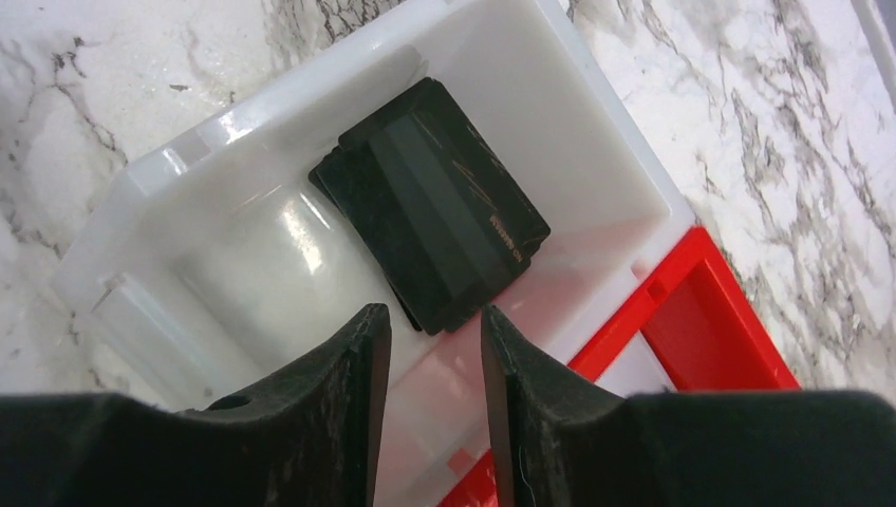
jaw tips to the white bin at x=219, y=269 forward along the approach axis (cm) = 3.3
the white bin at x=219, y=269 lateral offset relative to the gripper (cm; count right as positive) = -8.8
